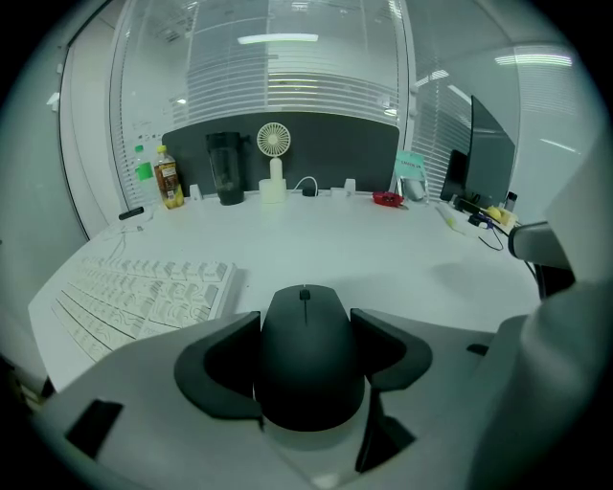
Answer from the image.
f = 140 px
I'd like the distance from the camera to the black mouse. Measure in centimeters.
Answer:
Looks like 6.9 cm.
